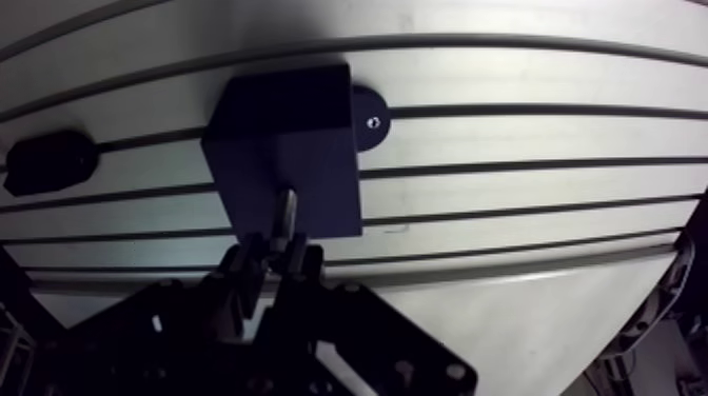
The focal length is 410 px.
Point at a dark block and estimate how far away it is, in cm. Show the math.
Pixel: (278, 143)
Edges: (207, 162), (356, 149)
Span in the image = sqrt((356 - 207)^2 + (162 - 149)^2) = 150 px
True span ≈ 7.4 cm
Depth = focal length * true span / span in the image = 410 * 7.4 / 150 = 20.2 cm
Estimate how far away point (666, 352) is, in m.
2.184
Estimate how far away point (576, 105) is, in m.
0.254
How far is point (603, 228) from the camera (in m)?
0.337
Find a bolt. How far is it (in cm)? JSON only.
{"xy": [374, 121], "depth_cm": 24.8}
